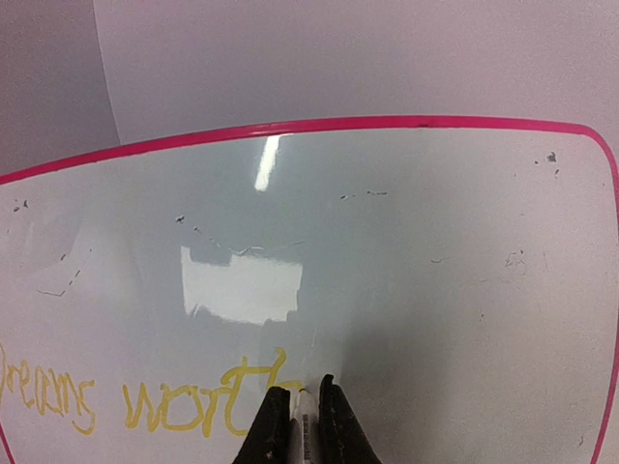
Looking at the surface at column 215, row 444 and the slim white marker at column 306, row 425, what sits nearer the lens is the slim white marker at column 306, row 425.
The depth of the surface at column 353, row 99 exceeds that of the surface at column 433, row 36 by 103 mm.
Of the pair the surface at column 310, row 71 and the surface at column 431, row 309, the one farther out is the surface at column 310, row 71.
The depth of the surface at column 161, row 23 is 538 mm.
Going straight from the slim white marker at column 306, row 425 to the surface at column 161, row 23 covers 717 mm.
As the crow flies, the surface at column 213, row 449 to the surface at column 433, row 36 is 522 mm.
